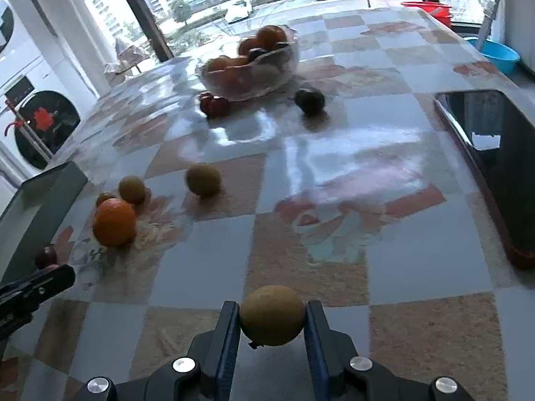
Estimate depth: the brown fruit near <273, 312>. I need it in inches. Roughly 4.2 in from the viewpoint.
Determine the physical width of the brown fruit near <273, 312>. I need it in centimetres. 2.5 cm wide.
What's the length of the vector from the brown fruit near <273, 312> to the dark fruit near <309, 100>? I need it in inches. I get 7.3 in.
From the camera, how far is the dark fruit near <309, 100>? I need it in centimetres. It's 22.0 cm away.
